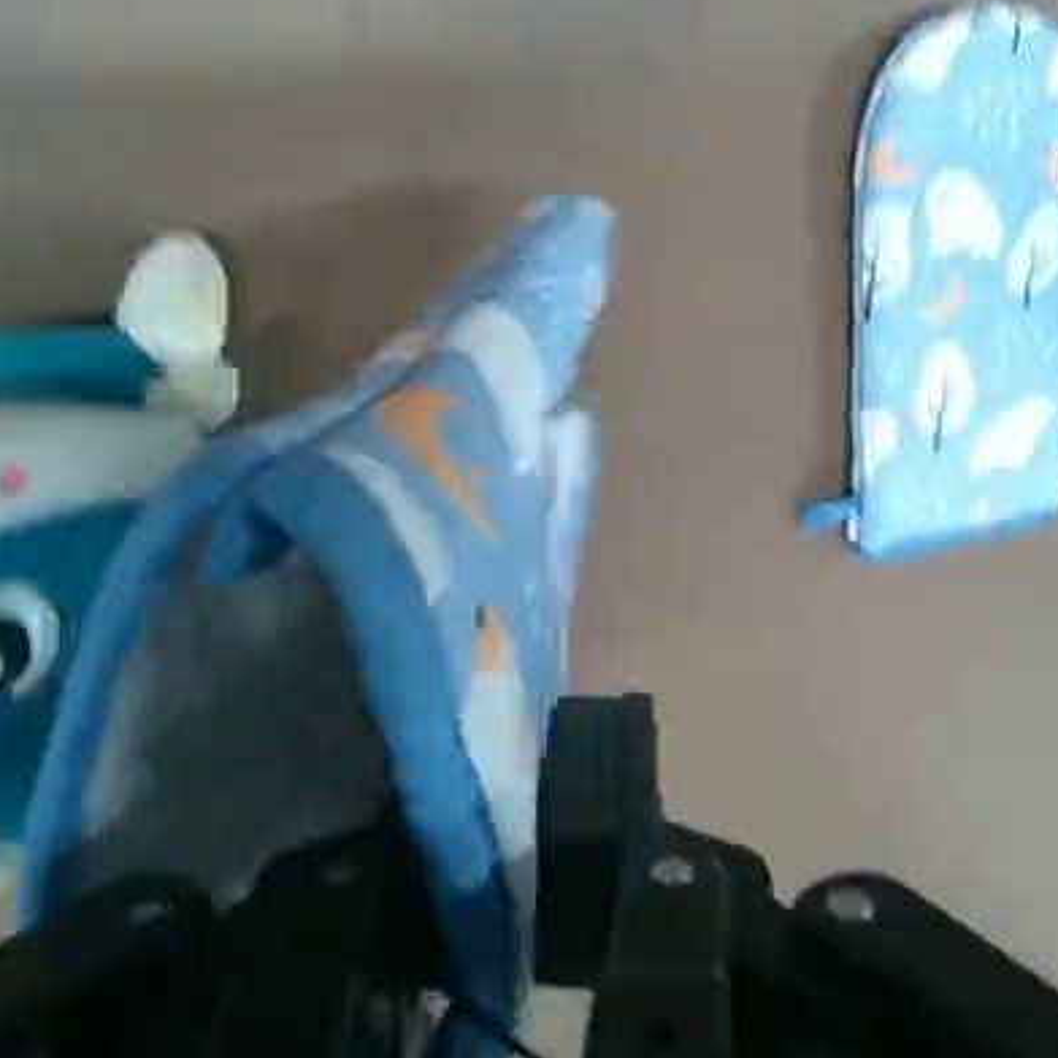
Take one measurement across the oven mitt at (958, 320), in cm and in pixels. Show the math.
True span ≈ 25.6 cm
Opposite edges: (882, 557), (1053, 26)
Span in the image = √((1053 − 882)² + (557 − 26)²) = 558 px
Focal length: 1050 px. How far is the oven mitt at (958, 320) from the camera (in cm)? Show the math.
Depth = focal length × true span ÷ span in the image = 1050 × 25.6 ÷ 558 = 48.2 cm
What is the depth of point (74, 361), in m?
0.342
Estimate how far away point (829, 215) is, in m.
0.462
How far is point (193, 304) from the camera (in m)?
0.358
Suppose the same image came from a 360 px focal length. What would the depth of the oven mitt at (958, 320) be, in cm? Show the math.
Depth = focal length × true span ÷ span in the image = 360 × 25.6 ÷ 558 = 16.5 cm
